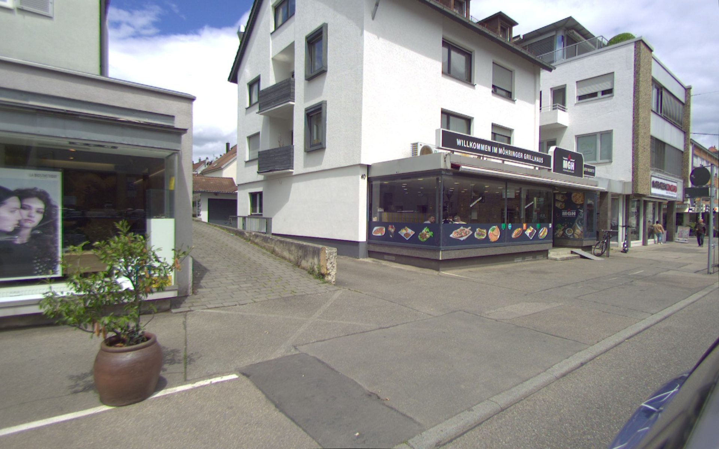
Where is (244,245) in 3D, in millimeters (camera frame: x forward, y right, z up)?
(9924, -2934, -649)

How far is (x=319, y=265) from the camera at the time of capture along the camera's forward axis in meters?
7.60

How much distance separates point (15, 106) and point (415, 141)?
33.8 feet

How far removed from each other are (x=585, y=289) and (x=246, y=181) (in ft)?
51.8

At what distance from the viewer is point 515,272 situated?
10199 mm

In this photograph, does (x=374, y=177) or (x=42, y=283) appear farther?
(x=374, y=177)

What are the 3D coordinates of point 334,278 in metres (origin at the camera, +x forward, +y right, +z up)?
(7.56, -0.40, -1.14)

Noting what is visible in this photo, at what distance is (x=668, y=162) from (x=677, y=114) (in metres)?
4.18

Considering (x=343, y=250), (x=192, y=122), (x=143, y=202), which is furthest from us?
(x=143, y=202)

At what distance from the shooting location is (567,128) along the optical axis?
74.1ft

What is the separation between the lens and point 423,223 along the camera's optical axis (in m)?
10.4

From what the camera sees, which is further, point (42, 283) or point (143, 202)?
point (143, 202)

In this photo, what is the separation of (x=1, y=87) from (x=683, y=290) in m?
12.5

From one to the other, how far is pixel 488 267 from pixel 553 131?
16439 mm

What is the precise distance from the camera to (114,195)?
10.1 metres

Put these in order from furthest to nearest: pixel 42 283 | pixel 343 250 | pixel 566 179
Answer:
pixel 566 179, pixel 343 250, pixel 42 283

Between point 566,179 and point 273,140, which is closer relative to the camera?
point 566,179

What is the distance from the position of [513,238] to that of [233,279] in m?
8.99

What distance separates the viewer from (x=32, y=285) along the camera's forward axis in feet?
14.9

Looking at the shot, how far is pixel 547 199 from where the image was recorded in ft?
54.8

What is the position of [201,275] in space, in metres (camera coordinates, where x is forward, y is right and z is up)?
(6.90, -2.85, -1.00)

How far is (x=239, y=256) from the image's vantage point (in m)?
8.74

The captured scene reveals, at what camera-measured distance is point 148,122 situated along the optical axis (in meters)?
5.58
